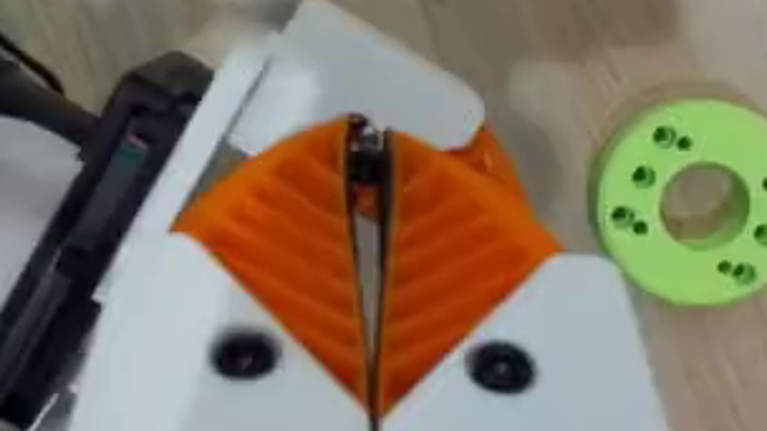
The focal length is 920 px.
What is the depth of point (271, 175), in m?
0.158
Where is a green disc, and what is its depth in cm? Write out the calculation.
Pixel: (705, 268)
Opposite edges: (701, 99), (701, 303)
Span in pixels = 303 − 99 = 204 px
Actual span ≈ 9.0 cm
Distance = focal length × actual span / span in pixels = 920 × 9.0 / 204 = 40.6 cm
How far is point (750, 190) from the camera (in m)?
0.393
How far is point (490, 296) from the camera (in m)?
0.132
